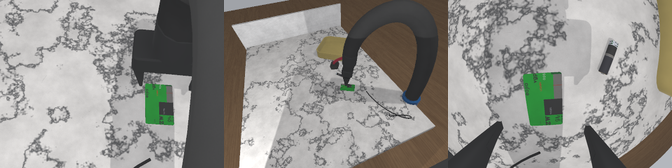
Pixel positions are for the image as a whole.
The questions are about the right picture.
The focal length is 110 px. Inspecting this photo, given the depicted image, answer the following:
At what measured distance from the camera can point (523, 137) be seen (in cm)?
17.3

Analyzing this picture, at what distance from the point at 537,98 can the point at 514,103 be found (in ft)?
0.123

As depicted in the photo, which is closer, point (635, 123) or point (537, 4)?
point (537, 4)

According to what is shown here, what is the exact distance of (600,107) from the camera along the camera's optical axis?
0.571 ft

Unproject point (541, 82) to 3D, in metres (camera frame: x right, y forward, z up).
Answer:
(-0.025, 0.151, 0.002)

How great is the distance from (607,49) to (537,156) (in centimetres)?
23.4

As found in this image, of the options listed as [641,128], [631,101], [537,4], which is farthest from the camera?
[641,128]

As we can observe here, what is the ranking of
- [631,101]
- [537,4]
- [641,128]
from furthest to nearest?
[641,128] → [631,101] → [537,4]

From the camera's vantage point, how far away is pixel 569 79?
0.155 m

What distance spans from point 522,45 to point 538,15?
0.048 meters

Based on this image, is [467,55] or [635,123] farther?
[635,123]

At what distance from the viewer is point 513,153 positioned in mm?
184

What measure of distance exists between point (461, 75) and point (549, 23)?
16.6 centimetres

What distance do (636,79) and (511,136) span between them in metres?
0.255

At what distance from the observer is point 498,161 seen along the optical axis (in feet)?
0.619

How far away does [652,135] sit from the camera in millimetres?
1405

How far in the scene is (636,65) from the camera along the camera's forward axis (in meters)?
0.162

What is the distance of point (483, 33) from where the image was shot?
0.121 meters

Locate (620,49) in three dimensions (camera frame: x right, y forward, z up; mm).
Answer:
(96, 152, 55)

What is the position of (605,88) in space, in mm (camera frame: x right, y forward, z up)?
(74, 166, -7)

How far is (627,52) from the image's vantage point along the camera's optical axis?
15.4 centimetres

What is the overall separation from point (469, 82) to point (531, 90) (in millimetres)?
110
